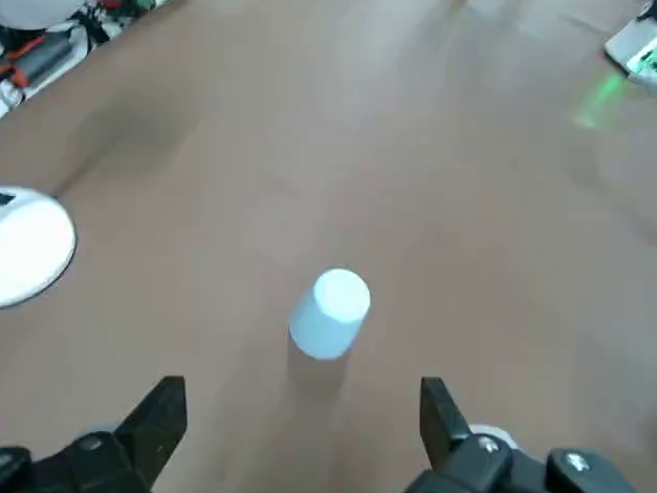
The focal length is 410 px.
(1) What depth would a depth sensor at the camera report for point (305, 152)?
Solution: 60.1 cm
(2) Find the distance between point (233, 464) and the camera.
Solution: 36.0 cm
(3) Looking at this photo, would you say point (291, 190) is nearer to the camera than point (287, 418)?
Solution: no
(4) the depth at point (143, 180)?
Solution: 50.0 cm
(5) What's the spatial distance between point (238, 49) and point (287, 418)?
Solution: 59.6 cm
